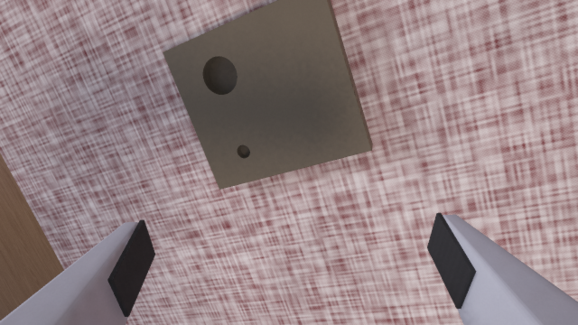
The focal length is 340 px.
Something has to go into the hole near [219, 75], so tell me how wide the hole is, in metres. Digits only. 0.03
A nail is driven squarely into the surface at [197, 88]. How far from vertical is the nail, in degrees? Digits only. 0
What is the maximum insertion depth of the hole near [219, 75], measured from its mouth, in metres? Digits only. 0.01
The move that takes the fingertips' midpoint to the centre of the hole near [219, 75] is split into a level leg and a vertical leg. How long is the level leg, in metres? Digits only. 0.10
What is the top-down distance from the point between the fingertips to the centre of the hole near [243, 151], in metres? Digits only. 0.08
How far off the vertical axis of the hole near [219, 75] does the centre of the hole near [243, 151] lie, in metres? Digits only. 0.06
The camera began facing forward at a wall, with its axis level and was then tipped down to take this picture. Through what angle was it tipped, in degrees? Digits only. 66
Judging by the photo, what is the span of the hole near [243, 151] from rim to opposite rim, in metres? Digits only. 0.01
